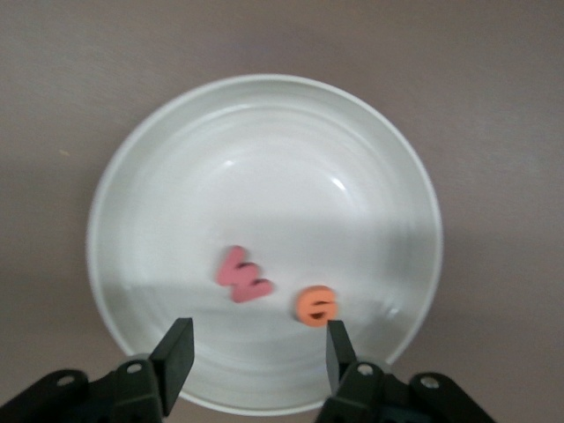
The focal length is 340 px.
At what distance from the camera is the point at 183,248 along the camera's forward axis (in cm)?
20.8

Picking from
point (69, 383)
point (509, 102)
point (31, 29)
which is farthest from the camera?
point (509, 102)

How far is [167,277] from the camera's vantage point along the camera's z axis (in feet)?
0.685

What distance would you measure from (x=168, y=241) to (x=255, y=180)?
6.4cm

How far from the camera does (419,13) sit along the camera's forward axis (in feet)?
0.671

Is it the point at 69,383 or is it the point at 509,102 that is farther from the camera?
the point at 509,102

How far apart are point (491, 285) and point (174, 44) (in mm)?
257

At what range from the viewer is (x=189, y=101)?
0.583ft

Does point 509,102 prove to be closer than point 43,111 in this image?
No

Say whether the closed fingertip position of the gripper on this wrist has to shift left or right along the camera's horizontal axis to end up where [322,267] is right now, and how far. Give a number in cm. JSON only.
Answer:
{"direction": "right", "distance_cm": 3.6}

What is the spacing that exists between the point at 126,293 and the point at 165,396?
0.303 ft

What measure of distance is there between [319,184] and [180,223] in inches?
3.45

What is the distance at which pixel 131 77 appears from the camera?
7.71 inches

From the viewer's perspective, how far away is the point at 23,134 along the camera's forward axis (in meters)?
0.195

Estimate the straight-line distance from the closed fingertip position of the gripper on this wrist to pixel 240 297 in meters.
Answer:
0.050

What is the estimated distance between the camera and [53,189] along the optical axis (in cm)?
20.1

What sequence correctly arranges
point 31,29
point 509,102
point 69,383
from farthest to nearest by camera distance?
point 509,102 > point 31,29 > point 69,383

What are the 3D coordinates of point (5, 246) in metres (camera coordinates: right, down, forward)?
(-0.168, 0.020, 0.203)

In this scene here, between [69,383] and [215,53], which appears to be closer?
[69,383]

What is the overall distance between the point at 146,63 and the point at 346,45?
0.118 m

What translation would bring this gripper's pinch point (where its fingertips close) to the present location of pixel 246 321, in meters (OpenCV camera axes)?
(-0.013, 0.010, 0.054)

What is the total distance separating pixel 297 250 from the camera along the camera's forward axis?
0.215m

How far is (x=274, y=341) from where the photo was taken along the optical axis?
0.728ft

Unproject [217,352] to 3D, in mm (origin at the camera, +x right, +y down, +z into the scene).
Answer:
(-43, 90, 217)

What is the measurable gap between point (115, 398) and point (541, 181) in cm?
26.7

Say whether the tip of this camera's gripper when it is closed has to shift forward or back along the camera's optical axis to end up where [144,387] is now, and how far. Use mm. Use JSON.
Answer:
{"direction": "back", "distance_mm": 59}

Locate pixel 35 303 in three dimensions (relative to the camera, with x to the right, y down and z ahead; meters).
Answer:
(-0.154, 0.056, 0.210)
